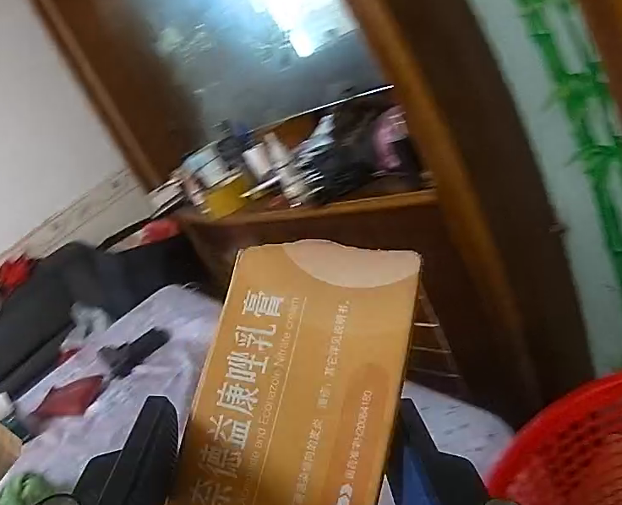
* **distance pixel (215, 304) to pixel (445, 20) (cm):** 57
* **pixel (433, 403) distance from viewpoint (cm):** 42
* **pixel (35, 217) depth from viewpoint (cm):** 185
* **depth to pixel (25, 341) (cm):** 162
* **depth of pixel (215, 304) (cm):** 86
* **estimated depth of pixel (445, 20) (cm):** 52
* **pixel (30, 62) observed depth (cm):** 177
